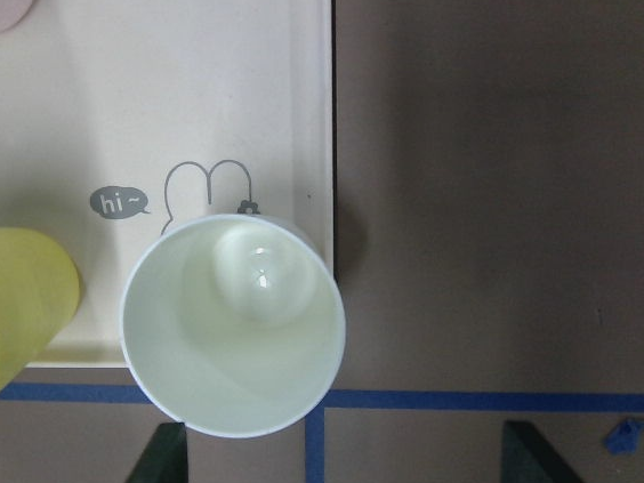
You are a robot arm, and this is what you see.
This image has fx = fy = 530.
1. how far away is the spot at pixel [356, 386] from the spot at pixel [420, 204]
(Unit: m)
0.097 m
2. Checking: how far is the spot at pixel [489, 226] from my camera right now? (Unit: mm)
254 mm
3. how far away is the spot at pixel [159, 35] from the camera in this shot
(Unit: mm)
240 mm
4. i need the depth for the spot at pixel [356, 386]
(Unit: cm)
27.0 cm
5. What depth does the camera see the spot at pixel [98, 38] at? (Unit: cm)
24.1 cm
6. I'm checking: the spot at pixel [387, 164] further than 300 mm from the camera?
No
